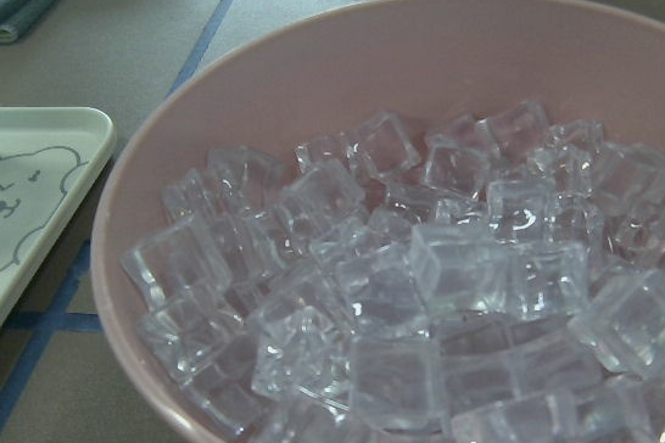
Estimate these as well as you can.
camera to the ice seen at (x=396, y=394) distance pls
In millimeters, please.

around 144 millimeters

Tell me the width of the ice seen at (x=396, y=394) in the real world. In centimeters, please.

around 2.3 centimeters

